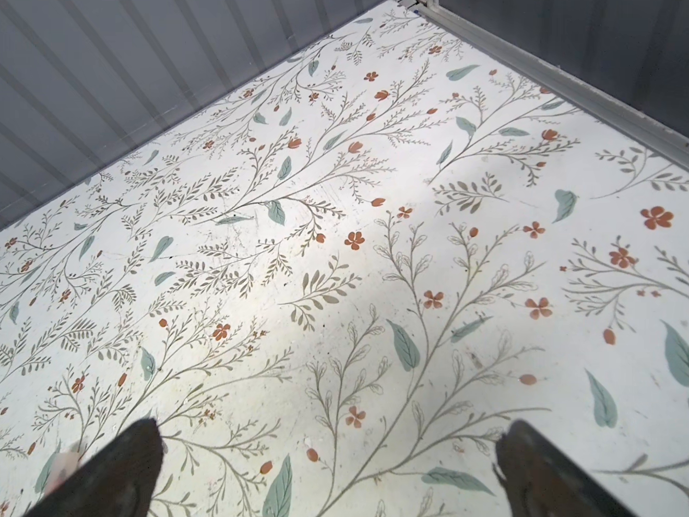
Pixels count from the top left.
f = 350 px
(1) is point (x=639, y=219) nearer to camera compared to point (x=513, y=484)
(yes/no)
Solution: no
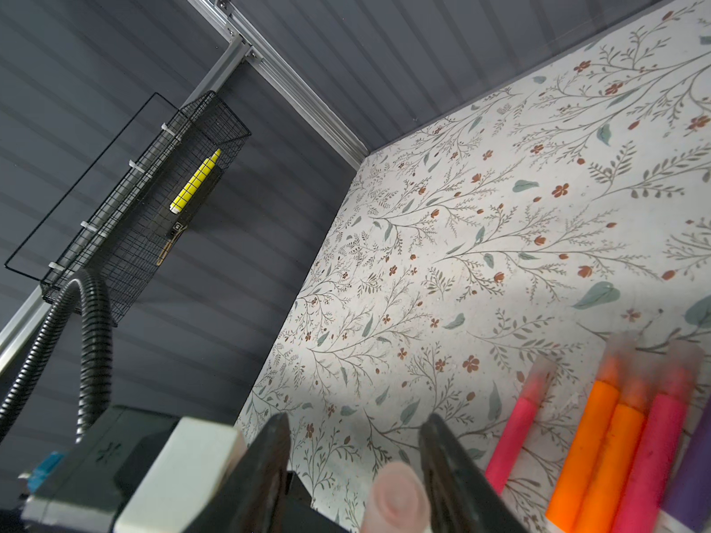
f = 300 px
(2) is point (x=321, y=478) nearer to camera compared to point (x=569, y=244)
(yes/no)
Solution: no
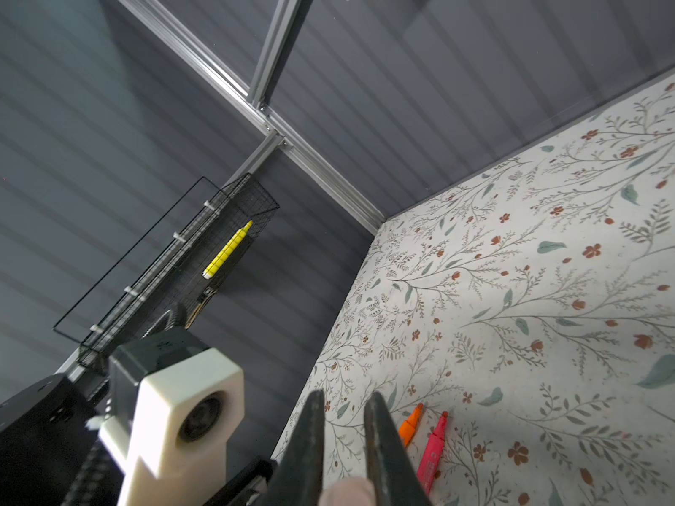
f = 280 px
(3) is point (x=441, y=488) nearer to camera compared to point (x=615, y=40)
(yes/no)
Solution: yes
